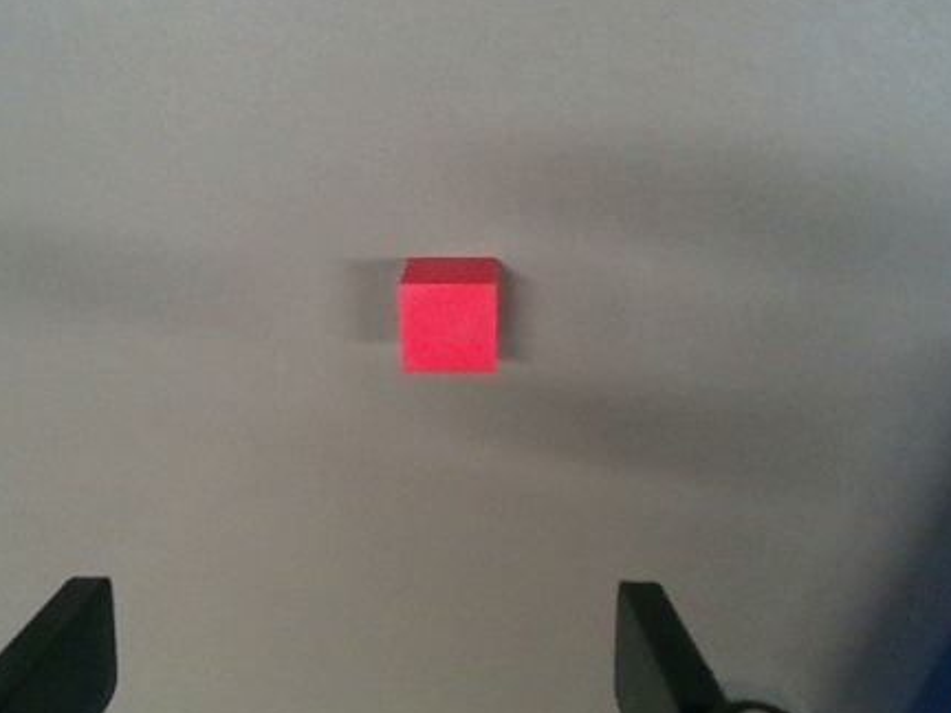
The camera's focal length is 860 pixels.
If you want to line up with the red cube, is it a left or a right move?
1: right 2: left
1
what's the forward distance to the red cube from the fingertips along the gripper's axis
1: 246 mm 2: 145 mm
2
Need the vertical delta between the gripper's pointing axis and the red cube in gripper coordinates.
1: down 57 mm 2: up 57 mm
2
